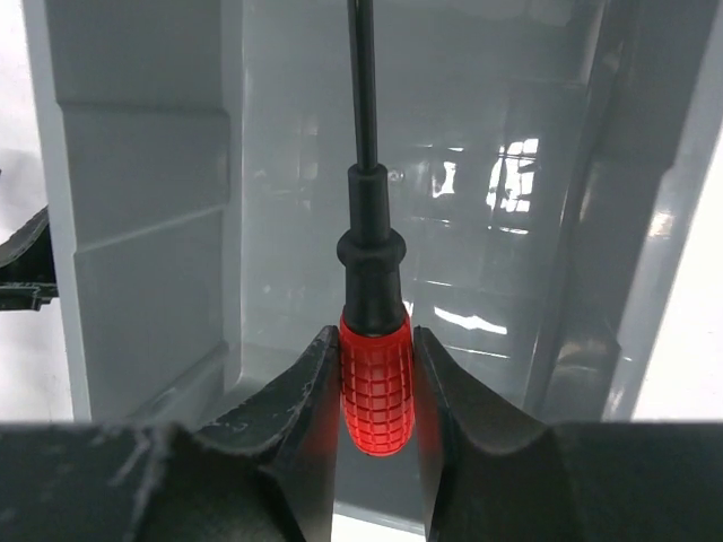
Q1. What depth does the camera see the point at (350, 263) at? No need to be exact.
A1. Depth: 12 centimeters.

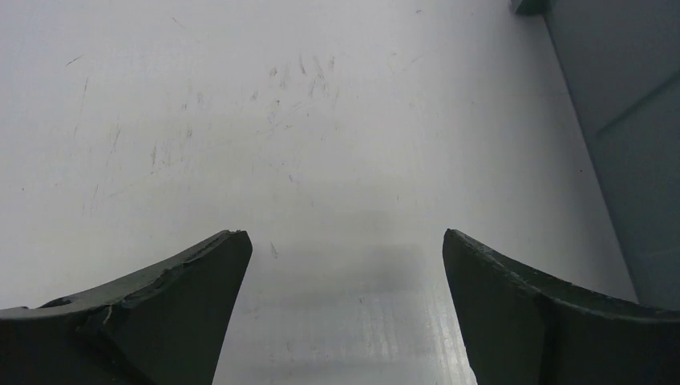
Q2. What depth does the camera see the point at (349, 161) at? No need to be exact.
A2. Depth: 21 centimeters.

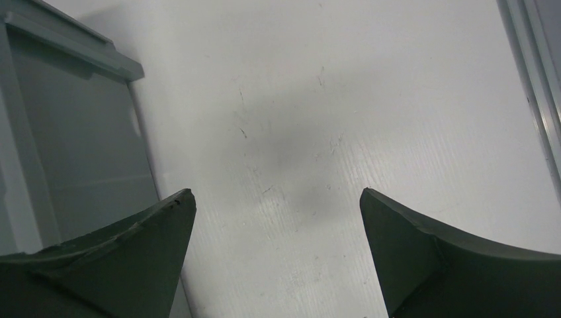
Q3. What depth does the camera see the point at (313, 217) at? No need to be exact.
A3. Depth: 31 centimeters.

